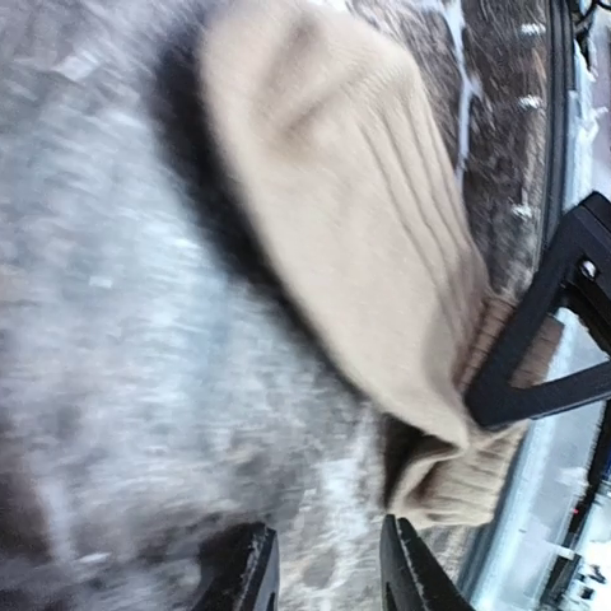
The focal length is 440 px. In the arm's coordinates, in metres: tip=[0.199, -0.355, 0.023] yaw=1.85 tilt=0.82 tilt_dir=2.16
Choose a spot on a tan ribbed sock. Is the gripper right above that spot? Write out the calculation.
Tan ribbed sock: at (327, 139)
Going straight down, the gripper lands at: (291, 515)
Offset right in the image ~ 0.010 m
Offset up in the image ~ 0.089 m
Image right, in the arm's axes = (cos(yaw), sin(yaw)) = (cos(1.85), sin(1.85)) = (-0.276, 0.961)
Image up, in the arm's axes = (-sin(yaw), cos(yaw)) = (-0.961, -0.276)
Move = offset right * image right + offset up * image up = 0.010 * (-0.276, 0.961) + 0.089 * (-0.961, -0.276) = (-0.088, -0.015) m
Target = tip + move = (0.199, -0.355) + (-0.088, -0.015) = (0.111, -0.370) m
Distance to move = sqrt((-0.088)**2 + (-0.015)**2) = 0.089 m
Lined up (within 0.02 m)? 0.089 >= 0.02, so no
